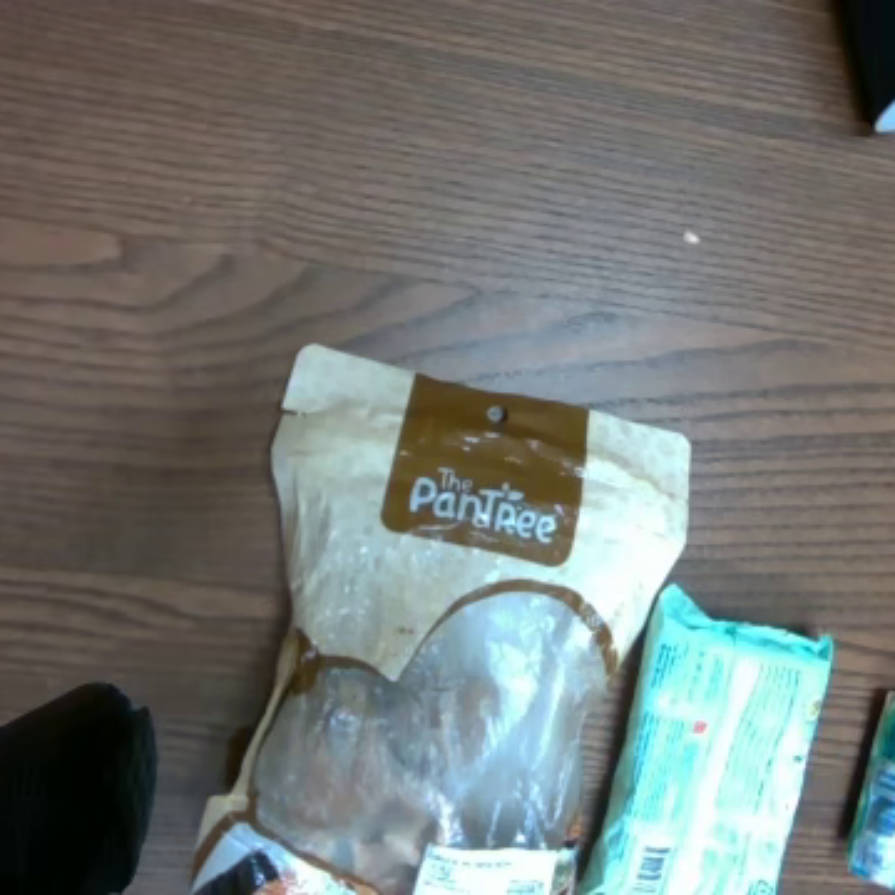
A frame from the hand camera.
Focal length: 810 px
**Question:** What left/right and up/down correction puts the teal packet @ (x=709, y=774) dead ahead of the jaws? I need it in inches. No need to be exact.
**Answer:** 3 inches to the right, 7 inches down

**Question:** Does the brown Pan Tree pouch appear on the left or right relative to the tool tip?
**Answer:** left

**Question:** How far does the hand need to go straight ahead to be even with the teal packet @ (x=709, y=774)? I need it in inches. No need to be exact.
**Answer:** around 6 inches

